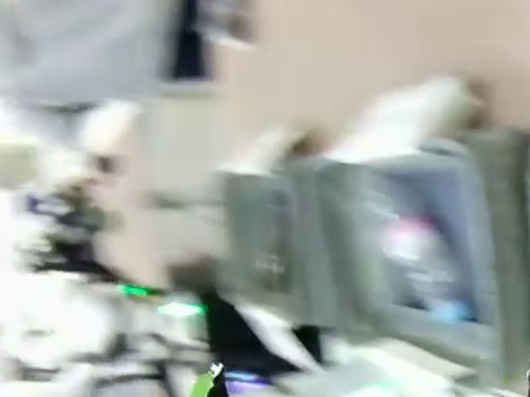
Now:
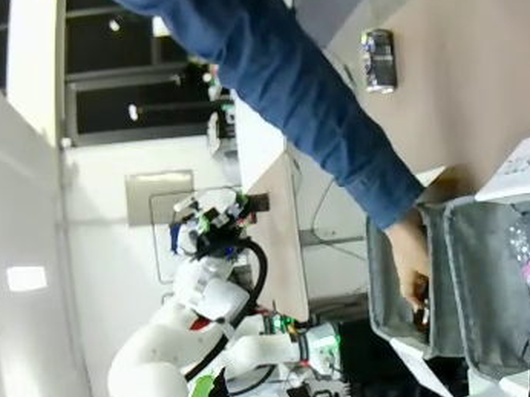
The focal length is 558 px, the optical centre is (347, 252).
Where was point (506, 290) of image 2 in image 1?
[371, 256]
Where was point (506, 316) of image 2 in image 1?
[372, 282]
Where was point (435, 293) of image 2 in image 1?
[300, 259]
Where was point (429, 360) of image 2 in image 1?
[289, 328]
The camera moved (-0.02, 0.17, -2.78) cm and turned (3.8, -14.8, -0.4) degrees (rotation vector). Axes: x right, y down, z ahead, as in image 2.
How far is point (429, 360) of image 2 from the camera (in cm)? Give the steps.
Match in image 1: (289, 328)
Lens distortion: small
Without the rotation = (289, 328) rotated by (-3.8, 14.8, 0.4) degrees = (434, 367)
Parallax in y = 367 - 360 = 7 px, too small to triangulate
Depth by eye ≈ 80.6 cm
